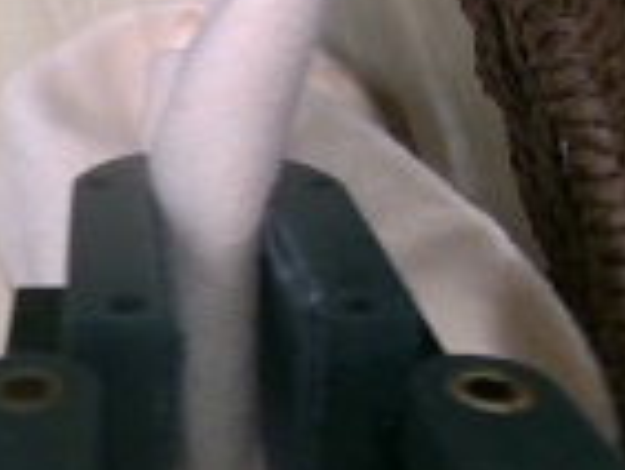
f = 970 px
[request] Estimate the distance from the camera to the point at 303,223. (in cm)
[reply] 9.3 cm
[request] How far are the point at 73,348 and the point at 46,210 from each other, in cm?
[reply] 11.0 cm
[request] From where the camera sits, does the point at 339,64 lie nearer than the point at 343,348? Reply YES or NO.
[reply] NO
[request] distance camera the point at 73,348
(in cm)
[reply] 7.6 cm
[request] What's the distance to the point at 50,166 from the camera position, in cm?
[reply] 17.9 cm
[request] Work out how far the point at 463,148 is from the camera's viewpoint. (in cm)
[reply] 20.0 cm
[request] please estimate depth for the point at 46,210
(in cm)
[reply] 18.0 cm
